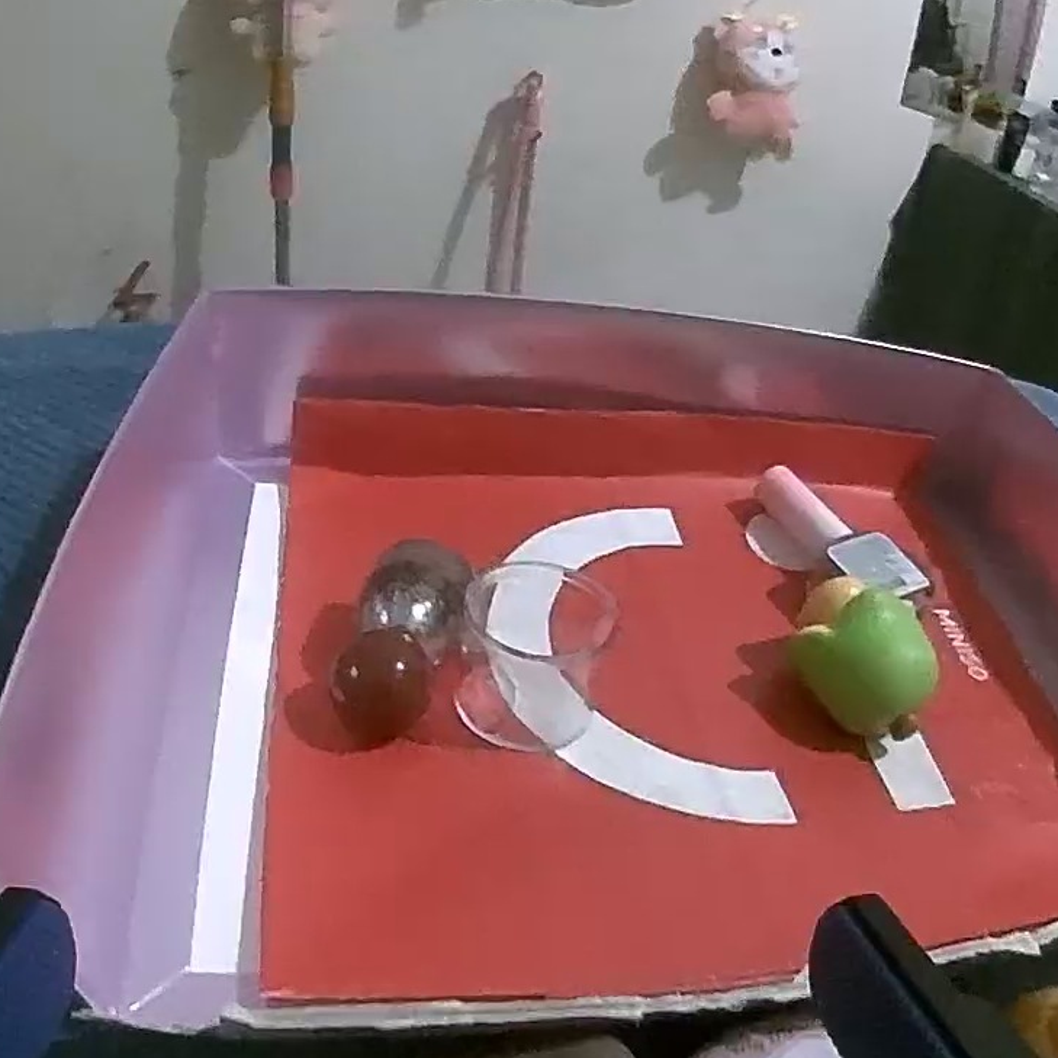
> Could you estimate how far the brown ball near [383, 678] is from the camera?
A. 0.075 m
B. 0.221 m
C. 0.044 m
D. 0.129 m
B
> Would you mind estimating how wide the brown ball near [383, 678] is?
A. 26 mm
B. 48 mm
A
